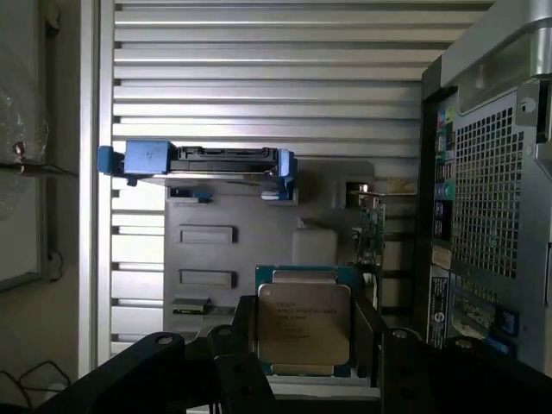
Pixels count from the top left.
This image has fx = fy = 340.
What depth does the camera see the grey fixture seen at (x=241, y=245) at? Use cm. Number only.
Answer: 35.4
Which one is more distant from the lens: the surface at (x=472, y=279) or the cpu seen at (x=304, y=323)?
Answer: surface at (x=472, y=279)
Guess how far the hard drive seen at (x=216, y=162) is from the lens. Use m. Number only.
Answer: 0.206
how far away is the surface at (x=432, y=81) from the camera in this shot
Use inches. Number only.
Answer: 12.3
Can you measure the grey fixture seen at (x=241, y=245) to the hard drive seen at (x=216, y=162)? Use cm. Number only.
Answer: 16.2
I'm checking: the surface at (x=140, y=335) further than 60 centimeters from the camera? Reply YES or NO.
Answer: NO
